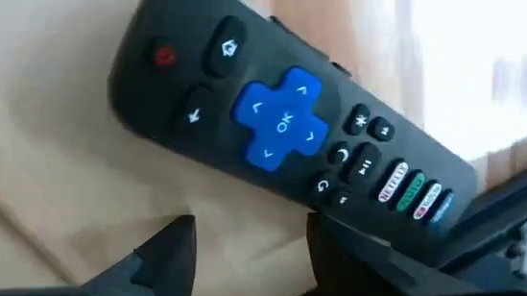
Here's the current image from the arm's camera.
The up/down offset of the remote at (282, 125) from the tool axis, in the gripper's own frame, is 1.5 inches up.
